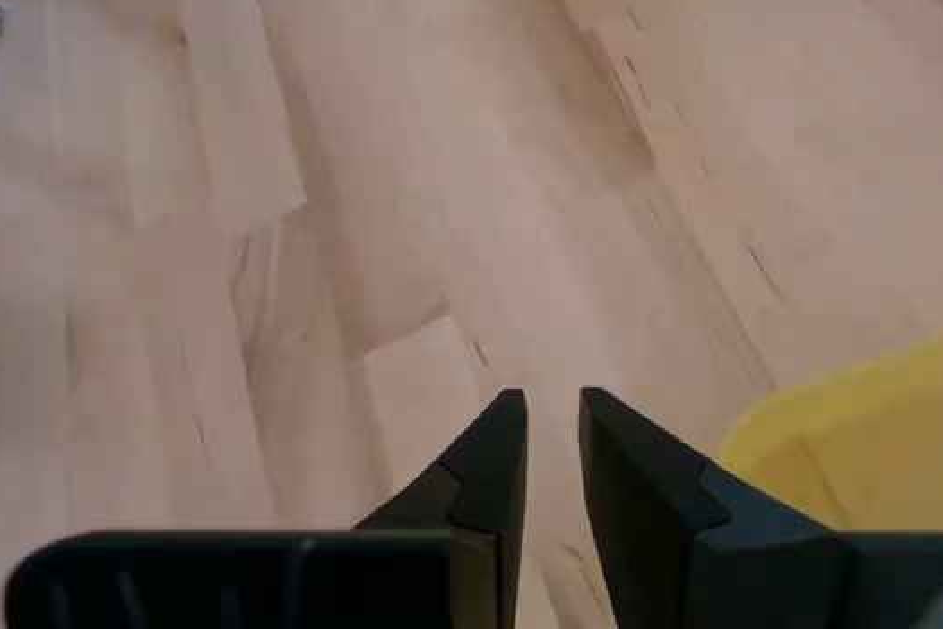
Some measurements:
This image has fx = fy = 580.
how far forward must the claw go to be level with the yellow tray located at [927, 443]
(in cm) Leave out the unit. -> 4.7
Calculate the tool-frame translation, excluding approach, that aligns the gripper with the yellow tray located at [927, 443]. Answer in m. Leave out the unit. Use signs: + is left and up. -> (-0.112, -0.039)
